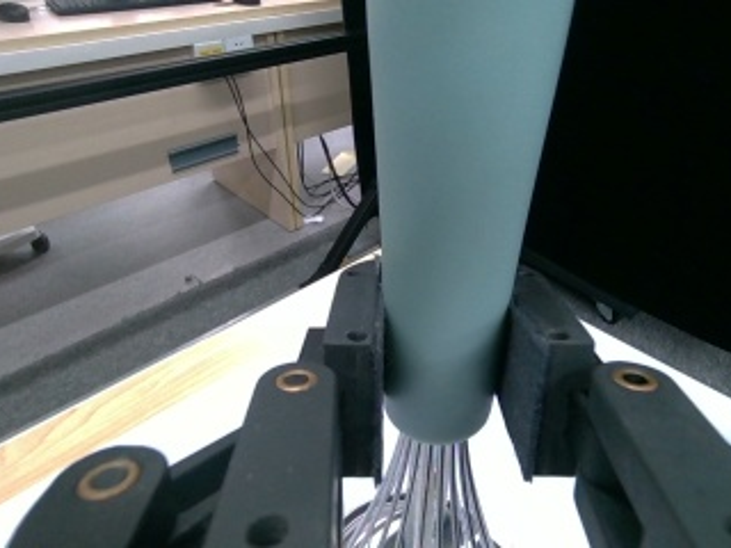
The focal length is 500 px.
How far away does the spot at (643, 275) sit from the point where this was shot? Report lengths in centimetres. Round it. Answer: 84
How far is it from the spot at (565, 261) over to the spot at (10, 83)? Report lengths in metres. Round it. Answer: 1.21
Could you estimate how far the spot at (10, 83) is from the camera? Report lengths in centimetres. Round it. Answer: 107
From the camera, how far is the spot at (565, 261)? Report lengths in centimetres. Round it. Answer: 95
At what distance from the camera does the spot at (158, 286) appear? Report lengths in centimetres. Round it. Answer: 159
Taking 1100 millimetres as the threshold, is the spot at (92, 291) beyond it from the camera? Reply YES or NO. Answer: YES.
